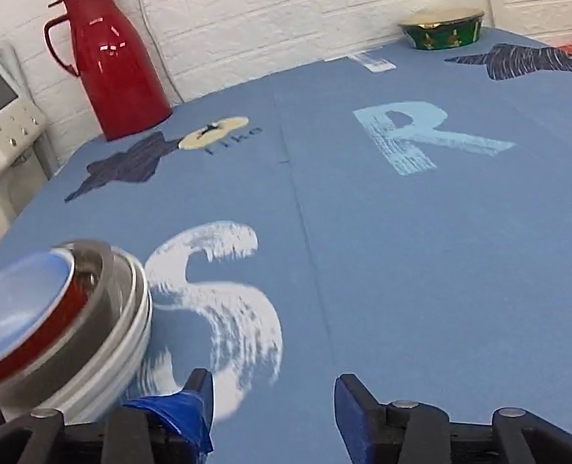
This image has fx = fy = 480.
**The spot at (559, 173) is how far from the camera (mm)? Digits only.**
355

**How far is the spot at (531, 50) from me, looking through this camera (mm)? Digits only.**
665

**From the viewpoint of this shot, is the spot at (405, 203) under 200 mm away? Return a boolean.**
false

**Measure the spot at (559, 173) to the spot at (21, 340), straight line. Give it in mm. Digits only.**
400

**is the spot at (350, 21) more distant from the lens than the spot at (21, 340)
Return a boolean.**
true

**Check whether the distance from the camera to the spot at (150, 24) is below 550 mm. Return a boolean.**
false

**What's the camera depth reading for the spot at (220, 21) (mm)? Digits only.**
885

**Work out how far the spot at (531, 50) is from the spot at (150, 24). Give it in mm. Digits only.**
694

